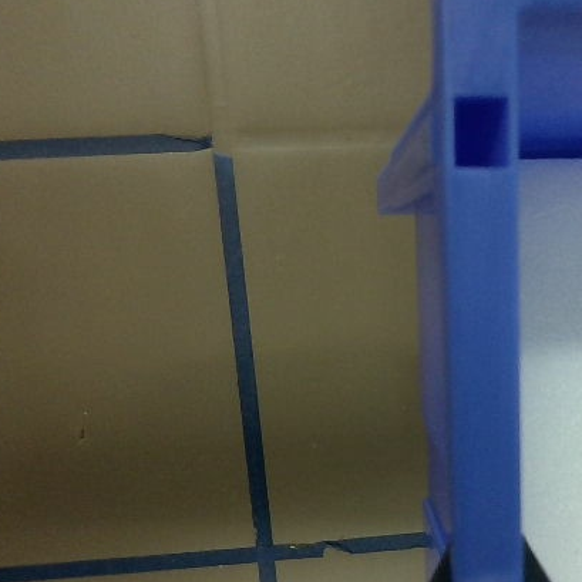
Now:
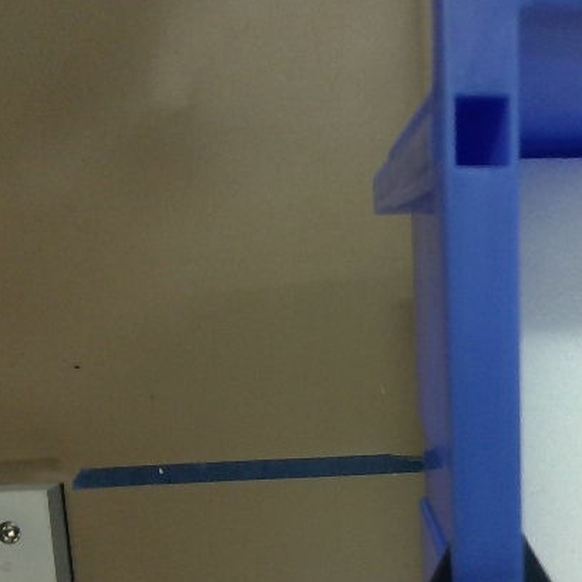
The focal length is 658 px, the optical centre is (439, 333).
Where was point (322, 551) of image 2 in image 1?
[108, 230]
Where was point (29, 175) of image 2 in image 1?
out of view
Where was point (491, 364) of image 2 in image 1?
moved
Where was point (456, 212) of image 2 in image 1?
moved
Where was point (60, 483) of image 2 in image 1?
out of view
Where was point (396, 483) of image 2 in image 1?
[173, 165]
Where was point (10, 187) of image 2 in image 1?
out of view
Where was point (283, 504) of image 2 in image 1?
[70, 185]
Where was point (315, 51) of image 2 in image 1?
out of view
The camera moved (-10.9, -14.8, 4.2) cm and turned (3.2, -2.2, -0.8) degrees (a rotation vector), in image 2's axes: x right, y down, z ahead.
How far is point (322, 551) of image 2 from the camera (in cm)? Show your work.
In image 1: (108, 230)
Lens distortion: small
Without the rotation = (108, 230) rotated by (-3.2, 2.2, 0.8) degrees = (142, 265)
Parallax in y = 265 - 551 = -286 px
Pixels from centre = 265 - 333 = -68 px
Depth = (focal length × move down - pixels from centre × move ahead) / parallax = (658 × (-14.8) - (-68) × 4.2) / (-286) = (-9738.4 - (-285.6)) / (-286) = -9452.8 / (-286) = 33.1 cm
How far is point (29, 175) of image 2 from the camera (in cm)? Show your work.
In image 1: out of view, so can't triangulate
Depth by eye ≈ 30.8 cm
